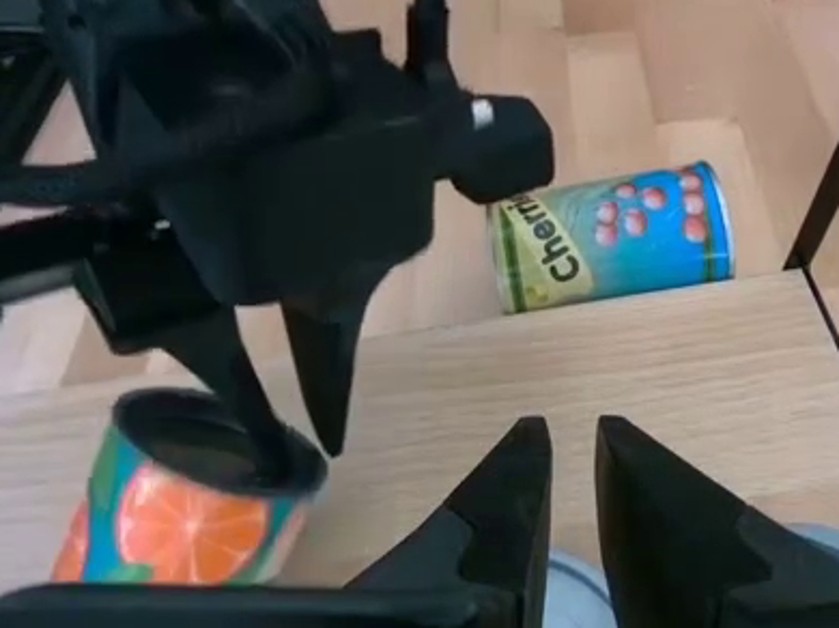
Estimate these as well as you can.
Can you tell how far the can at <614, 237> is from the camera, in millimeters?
288 mm.

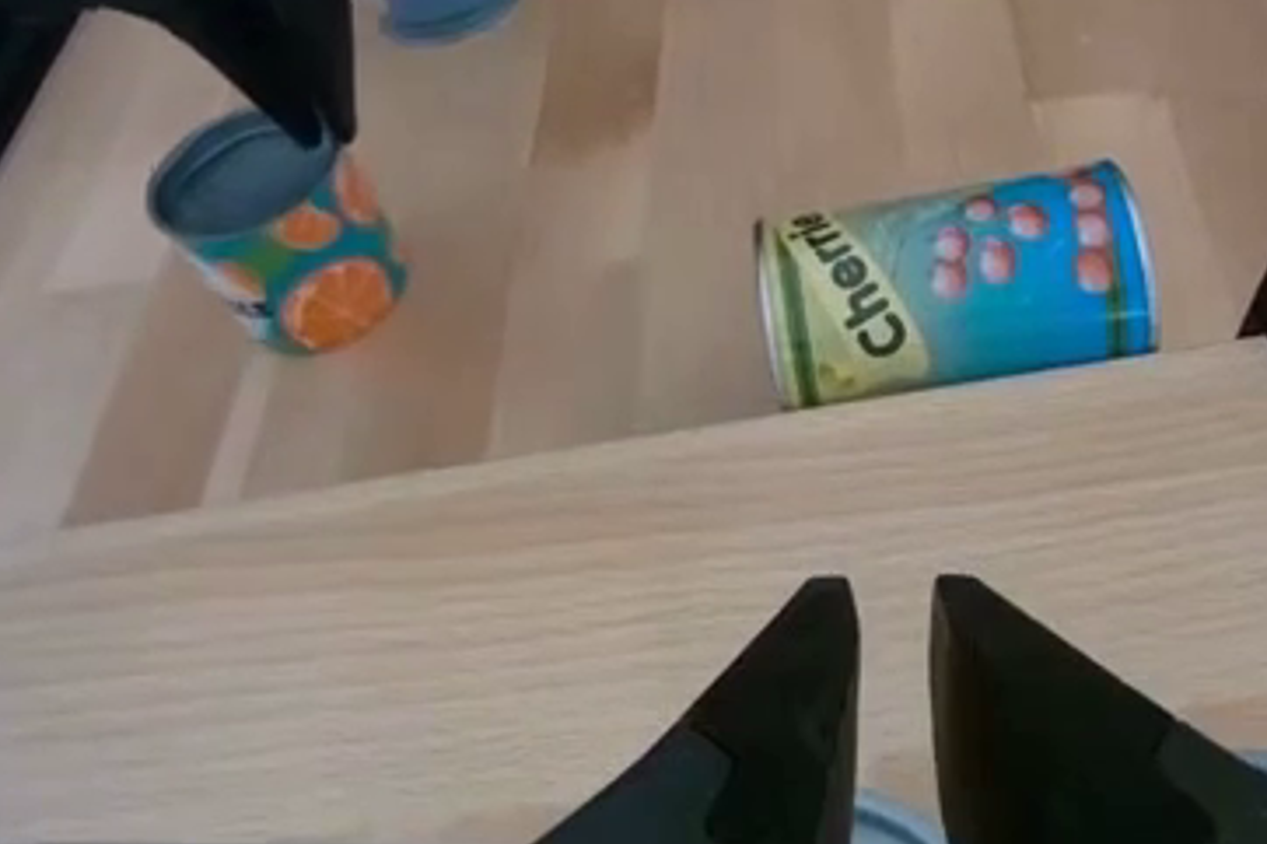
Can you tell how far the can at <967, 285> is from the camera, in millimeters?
287 mm.

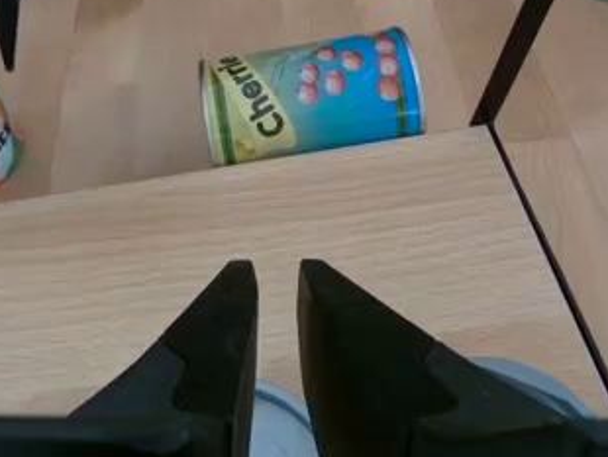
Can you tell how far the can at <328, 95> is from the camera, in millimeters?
287 mm.

